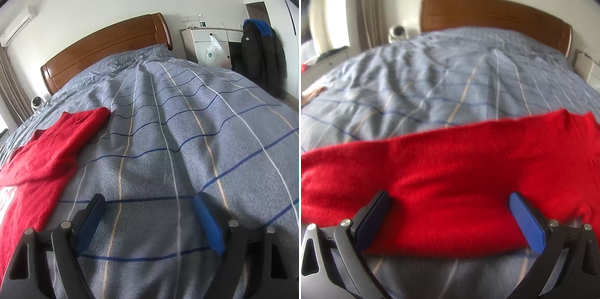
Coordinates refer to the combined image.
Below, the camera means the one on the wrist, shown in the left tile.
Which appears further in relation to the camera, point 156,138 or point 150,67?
point 150,67

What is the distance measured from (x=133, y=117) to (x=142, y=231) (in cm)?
17.6

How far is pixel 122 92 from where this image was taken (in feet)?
1.13

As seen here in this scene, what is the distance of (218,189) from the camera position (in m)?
0.10

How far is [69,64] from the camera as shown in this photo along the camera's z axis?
1.42 meters

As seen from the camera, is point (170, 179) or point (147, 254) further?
point (170, 179)

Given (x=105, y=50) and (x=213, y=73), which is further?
(x=105, y=50)

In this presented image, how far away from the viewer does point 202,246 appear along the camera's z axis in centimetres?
7.4

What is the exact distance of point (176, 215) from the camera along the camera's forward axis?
0.307 feet

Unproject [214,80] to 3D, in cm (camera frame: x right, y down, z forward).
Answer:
(12.0, -12.9, 22.1)

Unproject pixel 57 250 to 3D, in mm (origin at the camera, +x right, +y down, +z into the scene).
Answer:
(-46, 49, 45)

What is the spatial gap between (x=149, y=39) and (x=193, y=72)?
1.58 meters

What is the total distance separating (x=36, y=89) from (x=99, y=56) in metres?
1.23

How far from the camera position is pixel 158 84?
306 mm

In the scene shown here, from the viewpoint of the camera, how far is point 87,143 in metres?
0.21

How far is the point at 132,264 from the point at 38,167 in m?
0.20

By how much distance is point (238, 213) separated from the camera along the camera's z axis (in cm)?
7.8
